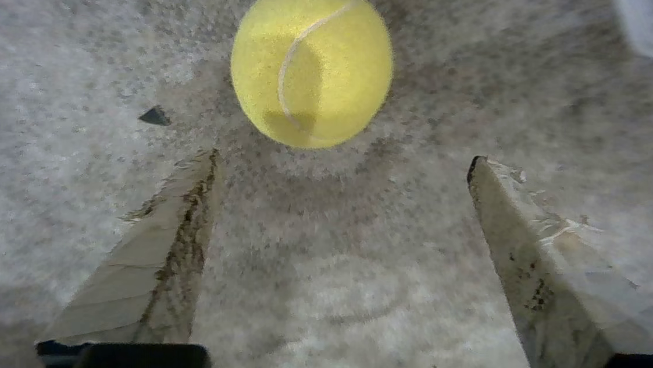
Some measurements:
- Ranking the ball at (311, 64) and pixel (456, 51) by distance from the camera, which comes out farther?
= pixel (456, 51)
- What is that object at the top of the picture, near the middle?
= It is a yellow tennis ball with a pale curved seam.
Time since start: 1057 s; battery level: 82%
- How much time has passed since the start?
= 1057 seconds have passed since the start.
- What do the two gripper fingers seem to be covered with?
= Worn, pale tape
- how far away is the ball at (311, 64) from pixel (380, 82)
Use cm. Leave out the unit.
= 2.9
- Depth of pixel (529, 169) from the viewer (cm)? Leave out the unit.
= 21.0
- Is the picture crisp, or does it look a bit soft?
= It looks a bit soft and grainy, with fine detail smeared.
